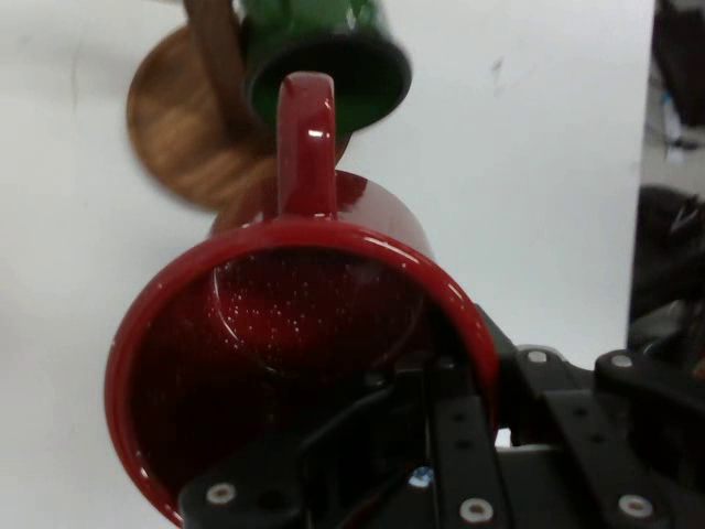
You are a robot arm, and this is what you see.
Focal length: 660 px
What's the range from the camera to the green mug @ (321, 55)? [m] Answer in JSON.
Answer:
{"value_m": 0.352}
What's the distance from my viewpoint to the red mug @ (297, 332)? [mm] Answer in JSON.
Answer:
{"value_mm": 224}
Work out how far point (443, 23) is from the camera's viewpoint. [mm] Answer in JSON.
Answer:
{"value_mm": 482}
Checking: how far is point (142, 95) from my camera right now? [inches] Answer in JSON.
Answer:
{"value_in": 17.0}
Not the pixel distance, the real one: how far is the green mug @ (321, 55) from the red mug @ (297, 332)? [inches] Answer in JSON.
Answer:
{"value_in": 7.3}
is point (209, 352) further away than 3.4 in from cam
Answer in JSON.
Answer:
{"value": true}
